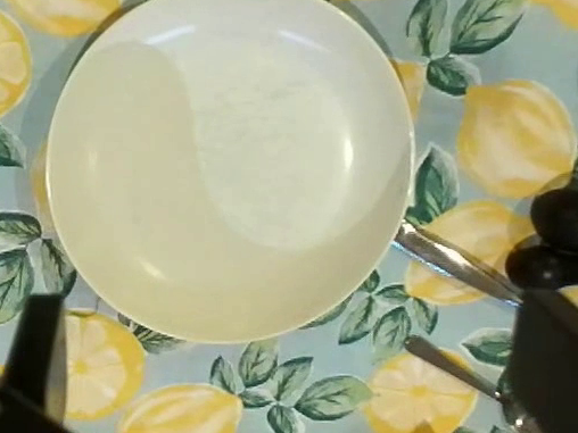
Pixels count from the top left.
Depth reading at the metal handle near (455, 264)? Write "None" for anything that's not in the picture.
roughly 56.7 centimetres
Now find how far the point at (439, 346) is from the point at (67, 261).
roughly 25.6 centimetres
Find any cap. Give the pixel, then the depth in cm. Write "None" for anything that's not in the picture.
None
